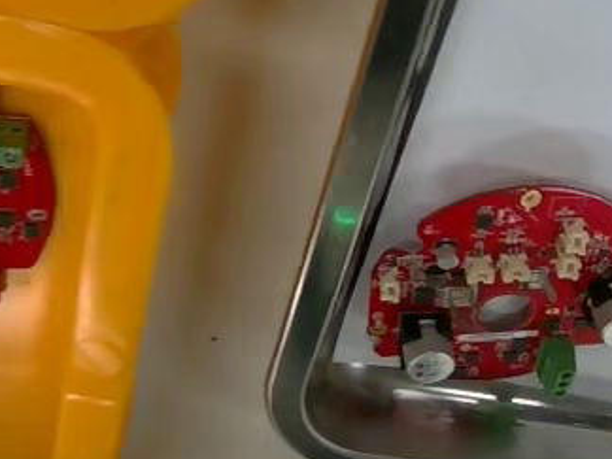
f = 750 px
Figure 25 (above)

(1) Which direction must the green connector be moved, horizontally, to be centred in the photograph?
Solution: left
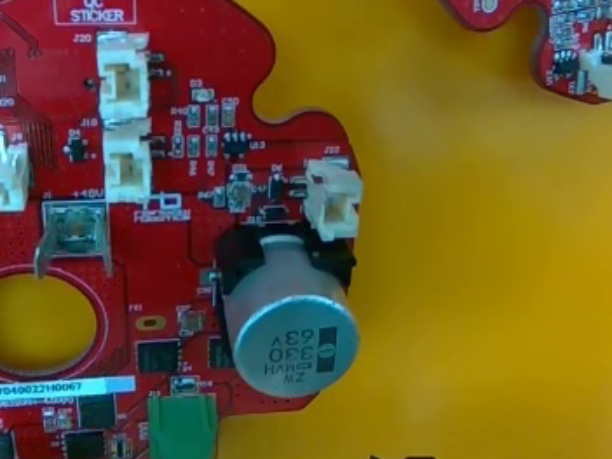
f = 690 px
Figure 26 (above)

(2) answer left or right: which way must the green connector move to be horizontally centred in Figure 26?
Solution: right
